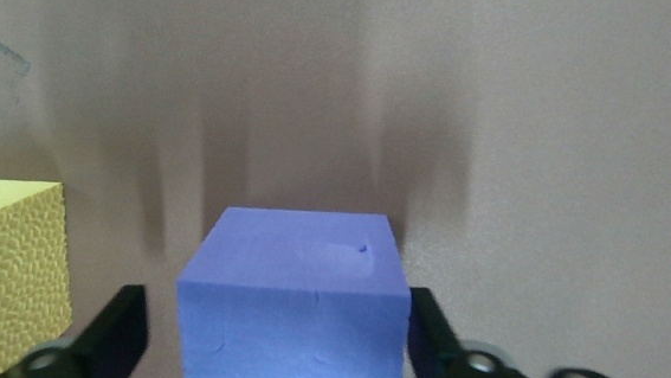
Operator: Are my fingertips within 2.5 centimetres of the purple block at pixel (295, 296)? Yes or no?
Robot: No
